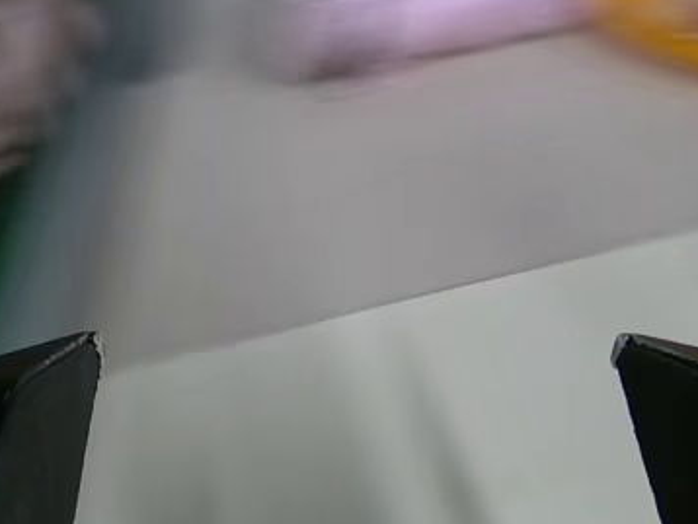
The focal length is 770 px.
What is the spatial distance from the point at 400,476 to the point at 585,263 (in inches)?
4.62

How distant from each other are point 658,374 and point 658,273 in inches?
8.52

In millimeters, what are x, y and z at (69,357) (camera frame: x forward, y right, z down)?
(89, -33, 11)

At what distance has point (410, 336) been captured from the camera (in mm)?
274

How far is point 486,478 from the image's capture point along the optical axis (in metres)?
0.236

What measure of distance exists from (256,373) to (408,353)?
5.3cm

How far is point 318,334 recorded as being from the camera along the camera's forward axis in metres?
0.274

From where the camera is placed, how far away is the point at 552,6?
0.390 metres

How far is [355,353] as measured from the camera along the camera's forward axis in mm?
269

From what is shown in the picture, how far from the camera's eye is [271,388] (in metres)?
0.258

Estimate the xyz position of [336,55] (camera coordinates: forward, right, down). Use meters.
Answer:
(0.367, -0.006, -0.096)

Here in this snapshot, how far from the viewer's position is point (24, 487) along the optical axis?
7.0 cm

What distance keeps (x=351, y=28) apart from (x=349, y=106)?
35mm

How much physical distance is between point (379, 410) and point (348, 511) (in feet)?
0.125

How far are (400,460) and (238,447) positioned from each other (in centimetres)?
5.2

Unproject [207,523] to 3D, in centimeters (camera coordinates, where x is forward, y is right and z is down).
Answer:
(22.2, -4.2, 7.8)

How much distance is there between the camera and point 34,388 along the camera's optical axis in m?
0.076

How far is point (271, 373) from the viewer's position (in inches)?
10.30
